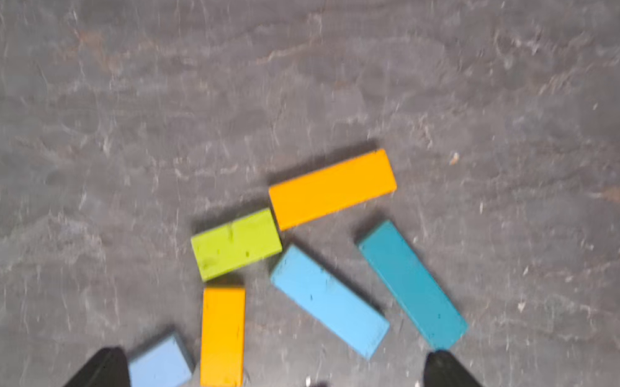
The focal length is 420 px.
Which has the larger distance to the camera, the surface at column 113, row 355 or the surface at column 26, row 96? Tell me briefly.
I'd go with the surface at column 26, row 96.
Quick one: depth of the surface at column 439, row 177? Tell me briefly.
Somewhere near 32.9 centimetres.
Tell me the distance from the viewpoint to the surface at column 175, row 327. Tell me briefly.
It's 30.7 centimetres away.
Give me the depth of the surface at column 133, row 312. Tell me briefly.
That's 30.3 centimetres.
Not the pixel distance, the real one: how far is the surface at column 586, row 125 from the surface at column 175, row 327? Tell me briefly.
I'd say 34.5 centimetres.
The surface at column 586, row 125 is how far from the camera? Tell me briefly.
The depth is 34.3 centimetres.
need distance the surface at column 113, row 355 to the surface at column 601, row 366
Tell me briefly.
About 36.3 centimetres, straight-line.
